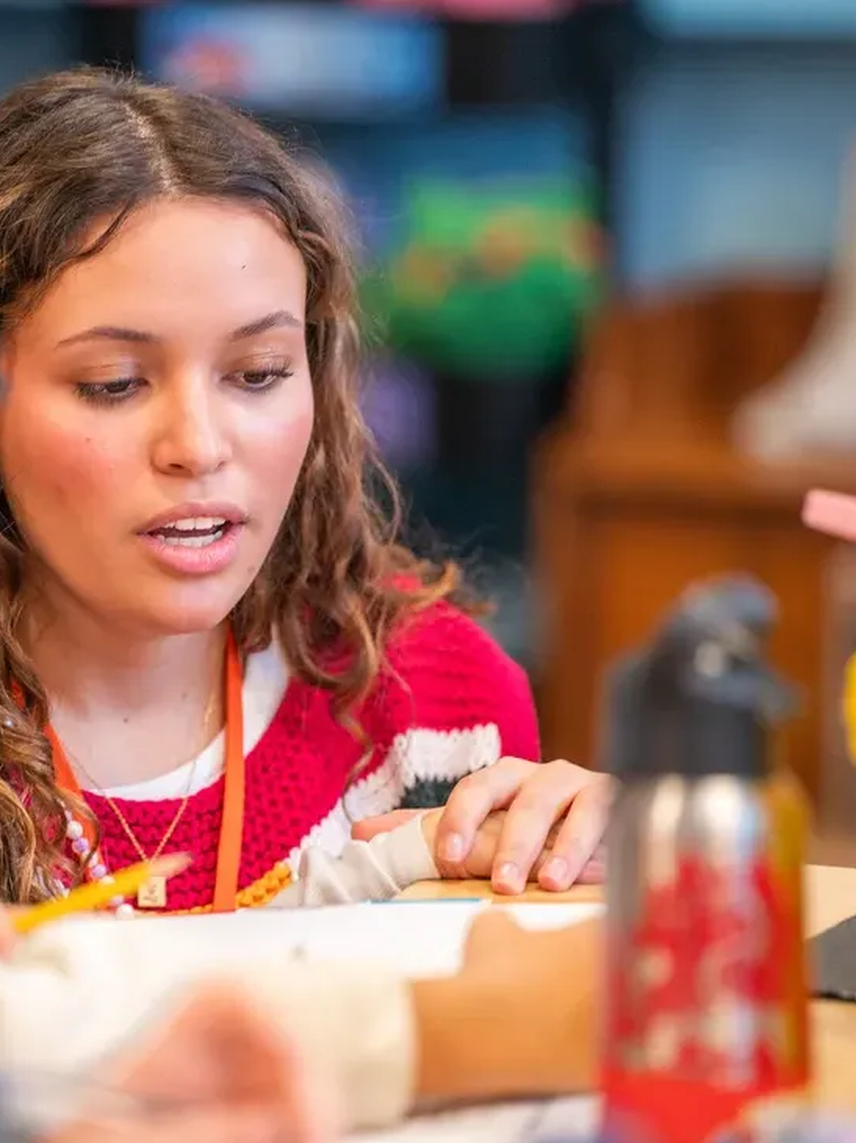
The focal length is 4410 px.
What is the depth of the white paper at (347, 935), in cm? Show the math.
Edges: (56, 924), (569, 924)
Real size ≈ 18.6 cm
Size in pixels = 569 - 56 = 513 px
Distance = focal length · real size / size in pixels = 4410 · 18.6 / 513 = 159.9 cm
